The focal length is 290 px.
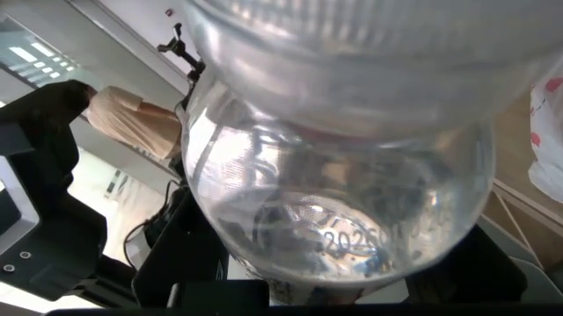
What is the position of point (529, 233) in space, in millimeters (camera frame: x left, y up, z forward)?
(-707, -221, 814)

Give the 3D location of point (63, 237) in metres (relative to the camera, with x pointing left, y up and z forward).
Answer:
(0.203, -0.075, 0.262)

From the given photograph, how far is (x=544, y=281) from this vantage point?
95.0cm

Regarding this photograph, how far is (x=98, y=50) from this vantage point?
8.846 ft

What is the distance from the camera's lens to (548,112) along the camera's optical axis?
18.67 inches

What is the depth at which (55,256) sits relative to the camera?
260 mm

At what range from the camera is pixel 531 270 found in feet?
3.163

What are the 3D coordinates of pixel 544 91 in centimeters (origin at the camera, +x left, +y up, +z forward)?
(-45.1, 11.3, 48.8)

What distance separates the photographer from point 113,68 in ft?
8.901

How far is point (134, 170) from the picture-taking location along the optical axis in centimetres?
218.7

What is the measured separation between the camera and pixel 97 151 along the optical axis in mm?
2056

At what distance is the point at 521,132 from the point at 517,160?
6.7 cm

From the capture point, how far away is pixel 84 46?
8.579 feet
